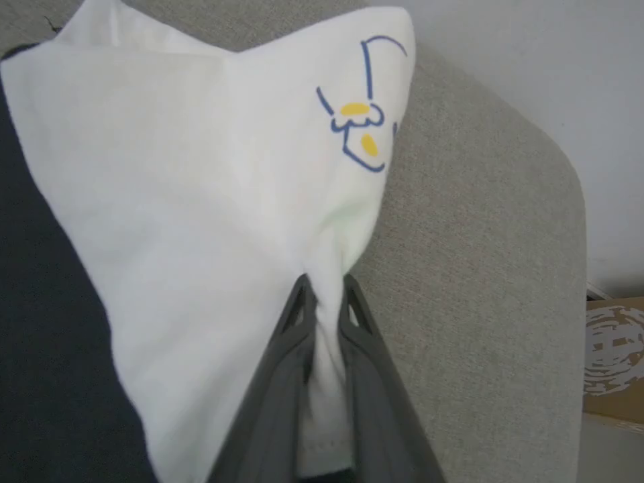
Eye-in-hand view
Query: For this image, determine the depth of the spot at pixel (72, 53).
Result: 13.9 cm
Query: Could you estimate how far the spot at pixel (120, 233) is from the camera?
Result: 12.9 cm
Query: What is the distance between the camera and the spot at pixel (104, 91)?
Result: 14.0 cm
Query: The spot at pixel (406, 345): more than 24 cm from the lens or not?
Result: No
